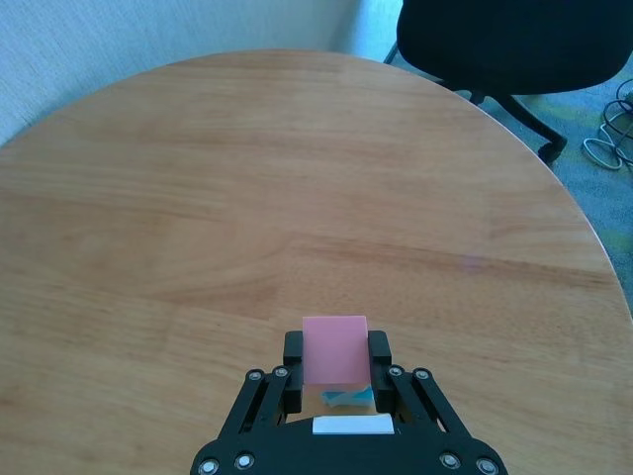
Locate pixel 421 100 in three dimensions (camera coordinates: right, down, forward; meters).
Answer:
(0.106, -0.136, 0.372)

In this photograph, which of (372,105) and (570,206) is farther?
(372,105)

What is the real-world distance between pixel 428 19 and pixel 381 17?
17.43 inches

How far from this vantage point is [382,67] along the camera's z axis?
40.1 centimetres

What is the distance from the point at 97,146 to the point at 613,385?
1.530 feet

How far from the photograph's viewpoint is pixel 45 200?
35.9 centimetres

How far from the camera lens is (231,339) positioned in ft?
0.90

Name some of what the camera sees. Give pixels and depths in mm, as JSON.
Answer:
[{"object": "pink block", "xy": [335, 348], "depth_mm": 177}, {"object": "black office chair", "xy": [504, 41], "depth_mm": 882}]

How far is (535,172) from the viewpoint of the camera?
0.32m

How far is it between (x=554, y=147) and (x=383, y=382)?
4.351ft

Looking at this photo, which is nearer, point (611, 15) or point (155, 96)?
point (155, 96)

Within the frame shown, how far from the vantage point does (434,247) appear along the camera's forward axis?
0.29 meters

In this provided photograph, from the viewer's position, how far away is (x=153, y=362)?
0.27 meters

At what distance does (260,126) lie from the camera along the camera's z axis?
14.86 inches

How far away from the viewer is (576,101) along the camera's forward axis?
53.28 inches

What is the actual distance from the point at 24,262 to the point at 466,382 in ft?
1.18

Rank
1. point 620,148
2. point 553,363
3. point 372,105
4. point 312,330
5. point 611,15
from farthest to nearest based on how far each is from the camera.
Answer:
1. point 620,148
2. point 611,15
3. point 372,105
4. point 553,363
5. point 312,330

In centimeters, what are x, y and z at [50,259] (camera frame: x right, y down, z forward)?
(-22.1, 1.5, 32.6)
